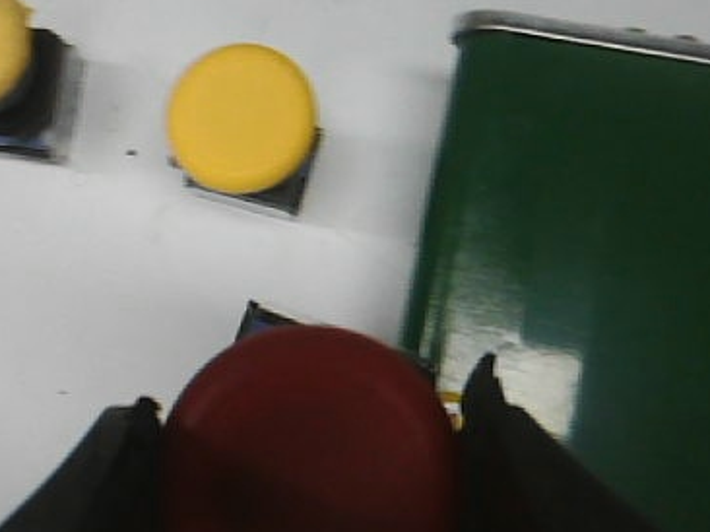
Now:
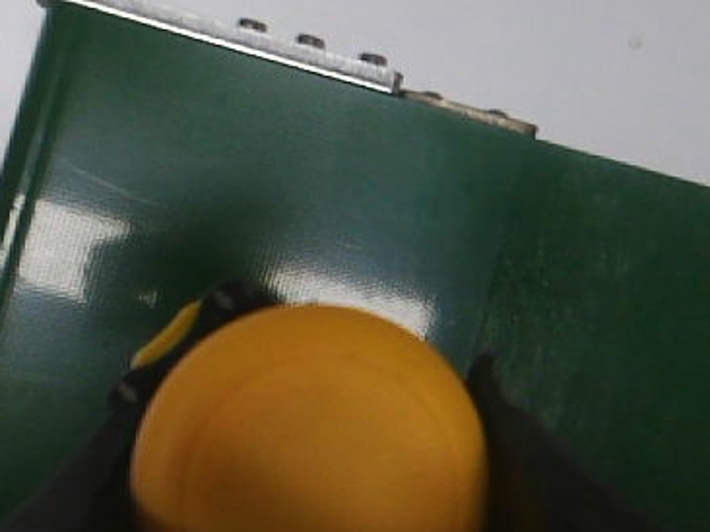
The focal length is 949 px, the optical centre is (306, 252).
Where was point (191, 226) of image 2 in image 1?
[609, 208]
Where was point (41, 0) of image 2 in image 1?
[459, 35]
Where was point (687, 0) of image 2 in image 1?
out of view
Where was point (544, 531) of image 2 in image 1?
on the gripper
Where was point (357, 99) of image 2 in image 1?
out of view
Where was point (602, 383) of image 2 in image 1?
out of view
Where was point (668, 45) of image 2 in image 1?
out of view
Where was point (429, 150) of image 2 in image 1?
out of view
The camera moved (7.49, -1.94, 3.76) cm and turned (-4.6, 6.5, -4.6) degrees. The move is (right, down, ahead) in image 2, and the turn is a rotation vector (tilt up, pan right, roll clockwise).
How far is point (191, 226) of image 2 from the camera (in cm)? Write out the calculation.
In image 1: (609, 208)
Lens distortion: small
Corrected for the turn = (609, 208) rotated by (4.6, -6.5, 4.6) degrees = (501, 153)
Shift in x = 501 − 191 = 310 px
Pixels from centre = 501 − 306 = 195 px
Depth = (focal length × move right − pixels from centre × move ahead) ÷ shift = (949 × 7.49 − 195 × 3.76) ÷ 310 = (7108.01 − 733.2) ÷ 310 = 6374.81 ÷ 310 = 20.6 cm
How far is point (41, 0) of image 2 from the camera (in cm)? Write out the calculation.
In image 1: (459, 35)
Lens distortion: small
Corrected for the turn = (459, 35) rotated by (4.6, -6.5, 4.6) degrees = (372, -35)
Shift in x = 372 − 41 = 331 px
Pixels from centre = 372 − 306 = 66 px
Depth = (focal length × move right − pixels from centre × move ahead) ÷ shift = (949 × 7.49 − 66 × 3.76) ÷ 331 = (7108.01 − 248.16) ÷ 331 = 6859.85 ÷ 331 = 20.7 cm
